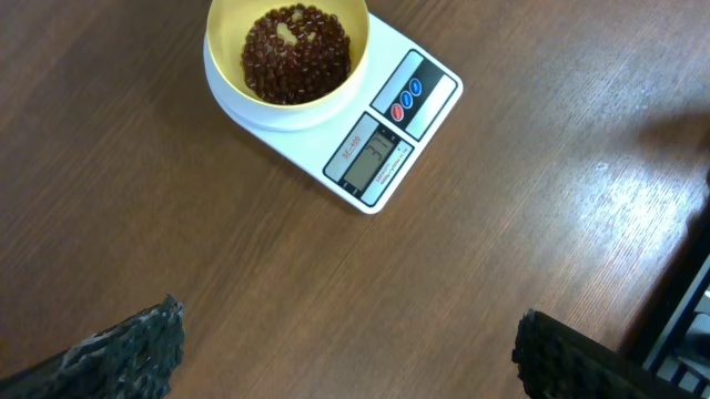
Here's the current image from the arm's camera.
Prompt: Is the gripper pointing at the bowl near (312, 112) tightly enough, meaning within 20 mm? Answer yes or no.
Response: No.

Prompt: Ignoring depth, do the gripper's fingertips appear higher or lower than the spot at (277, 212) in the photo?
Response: Lower.

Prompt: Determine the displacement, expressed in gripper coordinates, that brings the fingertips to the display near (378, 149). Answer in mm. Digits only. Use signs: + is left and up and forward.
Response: (-20, -28, 236)

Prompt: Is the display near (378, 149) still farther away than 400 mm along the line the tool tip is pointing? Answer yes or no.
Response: No.

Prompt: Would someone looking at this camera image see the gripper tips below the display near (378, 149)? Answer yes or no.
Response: Yes.

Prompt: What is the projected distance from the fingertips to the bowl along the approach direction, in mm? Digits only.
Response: 208

